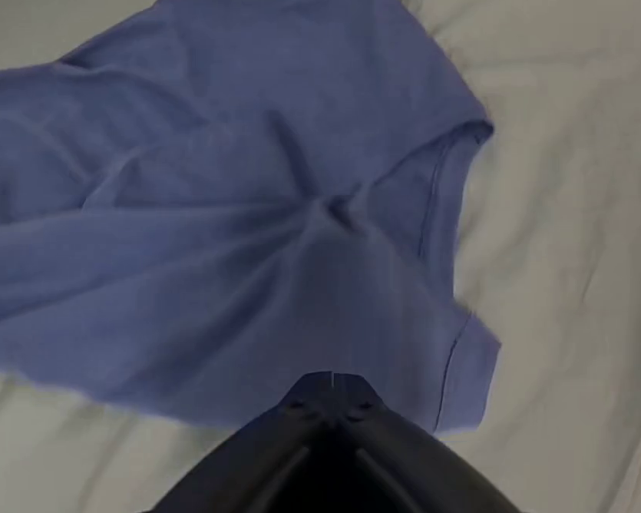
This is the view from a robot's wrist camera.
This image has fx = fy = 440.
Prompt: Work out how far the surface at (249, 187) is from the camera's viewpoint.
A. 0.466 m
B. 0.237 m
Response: B

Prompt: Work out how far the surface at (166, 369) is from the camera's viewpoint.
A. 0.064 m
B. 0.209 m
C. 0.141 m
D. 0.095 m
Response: B

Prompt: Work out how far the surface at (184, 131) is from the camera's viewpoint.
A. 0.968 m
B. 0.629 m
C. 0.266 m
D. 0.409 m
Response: C

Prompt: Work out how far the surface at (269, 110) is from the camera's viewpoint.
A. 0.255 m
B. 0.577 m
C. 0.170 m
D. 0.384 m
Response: A

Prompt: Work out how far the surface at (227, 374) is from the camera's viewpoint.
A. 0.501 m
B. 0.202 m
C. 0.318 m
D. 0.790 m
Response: B

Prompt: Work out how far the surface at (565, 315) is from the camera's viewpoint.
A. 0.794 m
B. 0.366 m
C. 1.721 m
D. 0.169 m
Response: D

